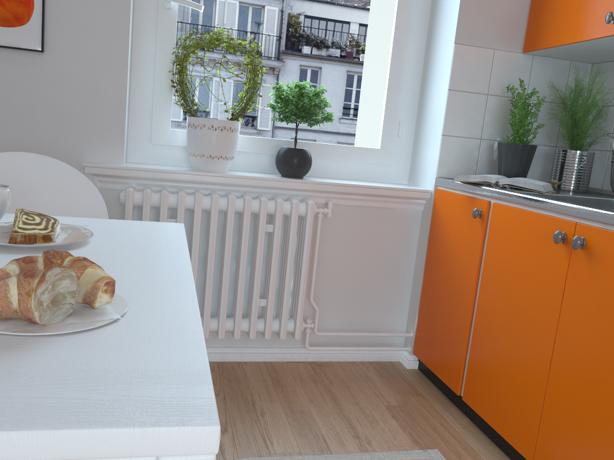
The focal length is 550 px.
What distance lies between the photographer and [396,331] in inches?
101

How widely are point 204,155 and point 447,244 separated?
40.7 inches

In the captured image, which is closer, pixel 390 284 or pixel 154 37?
pixel 154 37

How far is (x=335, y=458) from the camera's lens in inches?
67.9

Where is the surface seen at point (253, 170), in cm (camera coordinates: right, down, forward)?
(-24, -26, 244)

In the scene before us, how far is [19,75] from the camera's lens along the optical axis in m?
1.98

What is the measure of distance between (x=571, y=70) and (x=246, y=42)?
141 centimetres

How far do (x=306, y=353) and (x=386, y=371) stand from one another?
1.18 ft

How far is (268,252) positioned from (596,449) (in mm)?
1323

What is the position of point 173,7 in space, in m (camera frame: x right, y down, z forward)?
(-0.54, -0.90, 2.21)

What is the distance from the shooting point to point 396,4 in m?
2.44

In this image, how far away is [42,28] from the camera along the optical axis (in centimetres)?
195

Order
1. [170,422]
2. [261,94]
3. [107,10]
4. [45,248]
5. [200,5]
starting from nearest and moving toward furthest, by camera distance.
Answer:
[170,422], [45,248], [107,10], [200,5], [261,94]

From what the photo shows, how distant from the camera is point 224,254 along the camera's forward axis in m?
2.19

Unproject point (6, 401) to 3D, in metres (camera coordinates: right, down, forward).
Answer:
(-0.22, 0.12, 0.40)

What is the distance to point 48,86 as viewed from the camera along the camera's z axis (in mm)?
2009

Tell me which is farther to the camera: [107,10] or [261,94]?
[261,94]

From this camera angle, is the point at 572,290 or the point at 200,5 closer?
the point at 572,290

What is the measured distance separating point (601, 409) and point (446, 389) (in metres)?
0.85

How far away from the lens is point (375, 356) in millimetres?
2531

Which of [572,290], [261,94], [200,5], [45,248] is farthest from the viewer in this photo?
[261,94]

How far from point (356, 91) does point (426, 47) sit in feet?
1.26

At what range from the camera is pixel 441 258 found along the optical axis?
2.29 m
